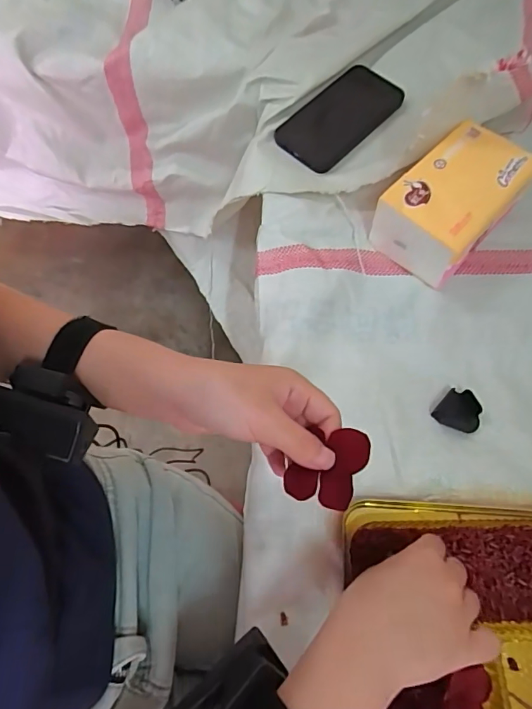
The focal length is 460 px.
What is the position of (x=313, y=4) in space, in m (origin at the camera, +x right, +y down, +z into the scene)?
(0.065, -0.470, 0.610)

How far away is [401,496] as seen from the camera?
38.0cm

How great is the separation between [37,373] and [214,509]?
0.782 feet

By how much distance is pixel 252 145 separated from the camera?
1.780 ft

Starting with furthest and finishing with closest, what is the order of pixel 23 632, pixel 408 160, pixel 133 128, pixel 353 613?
pixel 133 128
pixel 408 160
pixel 353 613
pixel 23 632

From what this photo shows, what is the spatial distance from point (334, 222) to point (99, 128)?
40.3cm

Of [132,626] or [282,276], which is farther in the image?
[282,276]

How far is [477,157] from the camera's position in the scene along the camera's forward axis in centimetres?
43.9

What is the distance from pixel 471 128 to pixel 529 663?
0.469 meters

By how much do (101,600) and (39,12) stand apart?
0.729 meters

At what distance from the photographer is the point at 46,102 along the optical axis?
0.627m

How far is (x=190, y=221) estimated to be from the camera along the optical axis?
72.7 cm

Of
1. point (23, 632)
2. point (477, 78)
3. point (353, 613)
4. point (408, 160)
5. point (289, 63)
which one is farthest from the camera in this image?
point (289, 63)

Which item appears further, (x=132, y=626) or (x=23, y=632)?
(x=132, y=626)

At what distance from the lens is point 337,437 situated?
0.924 feet

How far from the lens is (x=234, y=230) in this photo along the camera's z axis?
0.725 meters

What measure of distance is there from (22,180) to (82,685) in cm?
71.8

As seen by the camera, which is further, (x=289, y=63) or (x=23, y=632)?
(x=289, y=63)

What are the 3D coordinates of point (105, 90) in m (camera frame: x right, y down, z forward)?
(-0.212, -0.349, 0.605)

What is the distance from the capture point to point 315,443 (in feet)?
0.894

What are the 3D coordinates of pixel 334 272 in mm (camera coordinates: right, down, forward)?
(69, -83, 460)

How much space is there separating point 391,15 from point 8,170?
0.605 m

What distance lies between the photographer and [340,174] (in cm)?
51.5
